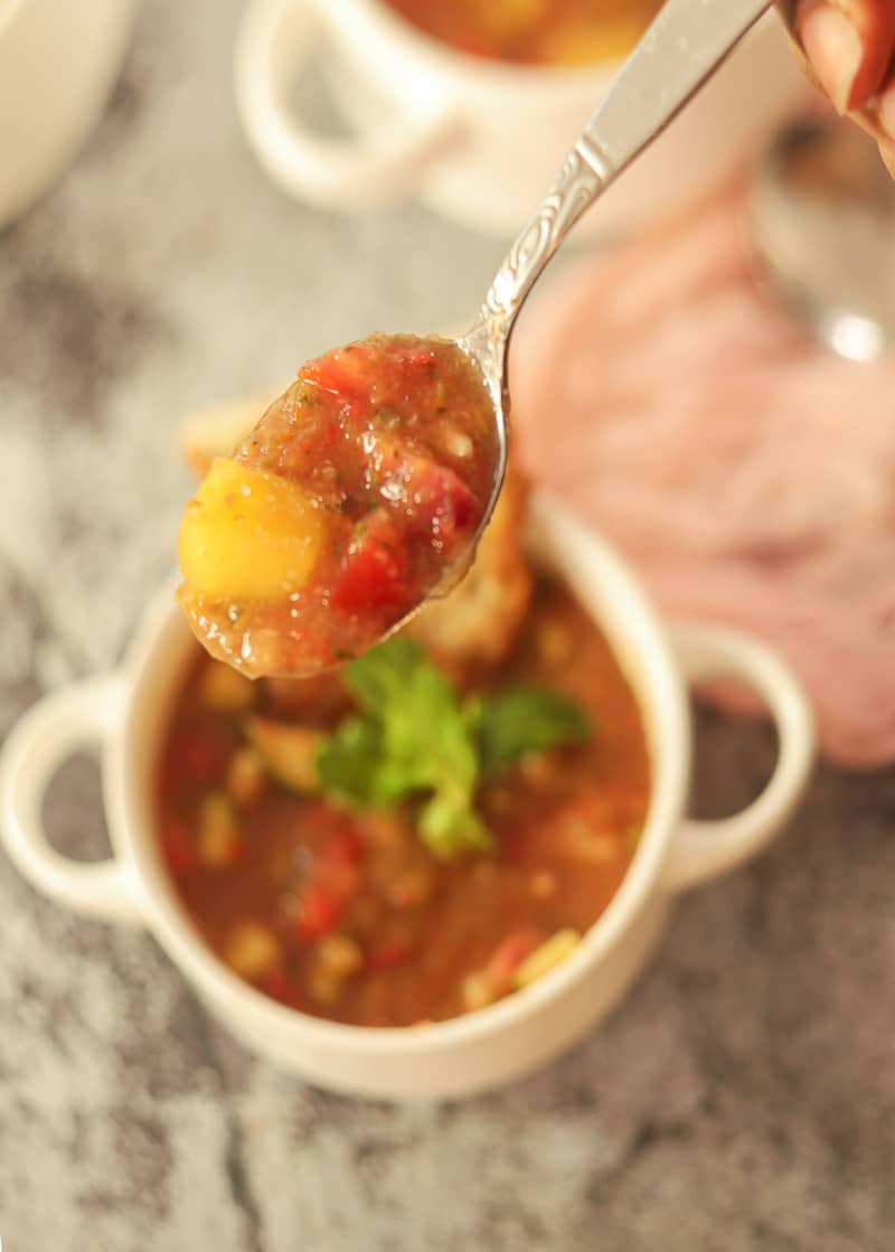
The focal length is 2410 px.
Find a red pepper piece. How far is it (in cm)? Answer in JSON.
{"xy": [371, 571], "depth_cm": 39.1}
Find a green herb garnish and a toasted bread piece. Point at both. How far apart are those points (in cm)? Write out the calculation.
Green herb garnish: pixel (434, 743), depth ≈ 47.7 cm
Toasted bread piece: pixel (484, 596), depth ≈ 49.3 cm
Offset across the image ≈ 3.1 cm
Depth offset = 49.3 - 47.7 = 1.6 cm
Straight-line distance = sqrt(offset across the image^2 + depth offset^2) = sqrt(3.1^2 + 1.6^2) = 3.5 cm
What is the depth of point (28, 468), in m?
0.586
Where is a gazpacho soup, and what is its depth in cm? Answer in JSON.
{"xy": [408, 813], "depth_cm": 49.0}
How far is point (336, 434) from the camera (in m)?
0.396
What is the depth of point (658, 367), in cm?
57.9
